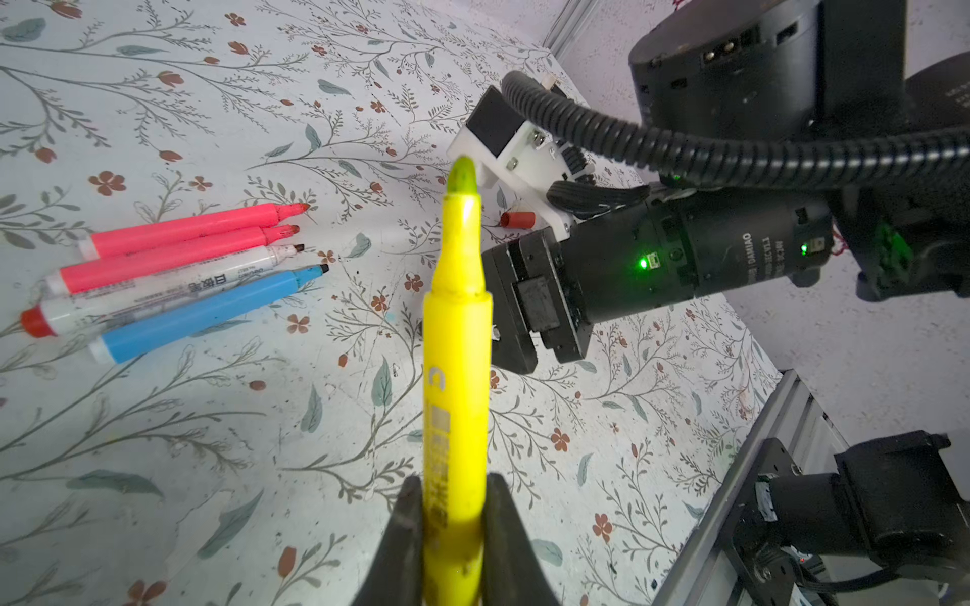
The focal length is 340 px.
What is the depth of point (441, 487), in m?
0.069
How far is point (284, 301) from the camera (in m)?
0.224
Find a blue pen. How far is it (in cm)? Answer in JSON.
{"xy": [139, 337], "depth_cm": 16.9}
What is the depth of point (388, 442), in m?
0.214
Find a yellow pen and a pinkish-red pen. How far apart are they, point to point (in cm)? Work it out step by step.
Yellow pen: at (456, 301), depth ≈ 6.5 cm
Pinkish-red pen: at (126, 241), depth ≈ 18.5 cm
Gap in the image plane ≈ 18.2 cm
Depth gap = 18.5 - 6.5 = 12.0 cm
Straight-line distance = √(gap in the image plane² + depth gap²) = √(18.2² + 12.0²) = 21.8 cm
